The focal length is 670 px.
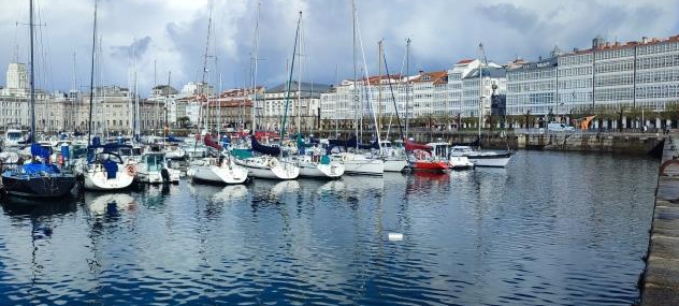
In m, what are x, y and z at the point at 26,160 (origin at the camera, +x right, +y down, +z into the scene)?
(-25.80, 0.62, 55.10)

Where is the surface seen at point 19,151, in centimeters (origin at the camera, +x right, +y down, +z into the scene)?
(-3146, -11, 6584)

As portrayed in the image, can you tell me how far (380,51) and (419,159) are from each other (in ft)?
52.8

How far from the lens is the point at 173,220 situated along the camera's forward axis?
3289cm

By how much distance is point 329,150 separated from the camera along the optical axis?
214 feet

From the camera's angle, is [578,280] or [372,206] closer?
[578,280]

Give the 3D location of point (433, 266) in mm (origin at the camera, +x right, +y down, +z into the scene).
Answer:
(3148, 3813, 22367)

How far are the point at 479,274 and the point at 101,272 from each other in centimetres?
1226

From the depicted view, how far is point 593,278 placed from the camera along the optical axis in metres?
20.6

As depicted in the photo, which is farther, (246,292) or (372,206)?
(372,206)

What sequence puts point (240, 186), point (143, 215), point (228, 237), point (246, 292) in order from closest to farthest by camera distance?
point (246, 292) < point (228, 237) < point (143, 215) < point (240, 186)

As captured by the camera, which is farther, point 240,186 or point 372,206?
point 240,186

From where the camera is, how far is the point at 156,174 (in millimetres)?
47831

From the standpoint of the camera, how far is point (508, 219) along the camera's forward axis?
32.9 metres

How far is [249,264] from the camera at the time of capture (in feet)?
75.1

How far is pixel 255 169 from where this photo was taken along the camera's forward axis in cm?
5274

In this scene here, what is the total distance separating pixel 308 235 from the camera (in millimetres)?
28323

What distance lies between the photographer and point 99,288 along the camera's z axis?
65.7ft

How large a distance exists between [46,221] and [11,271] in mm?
10566

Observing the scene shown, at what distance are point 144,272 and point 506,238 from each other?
1434 cm

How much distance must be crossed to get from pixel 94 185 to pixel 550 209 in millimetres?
28051

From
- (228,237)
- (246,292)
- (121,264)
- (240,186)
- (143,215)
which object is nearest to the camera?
(246,292)

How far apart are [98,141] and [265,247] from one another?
4141 cm
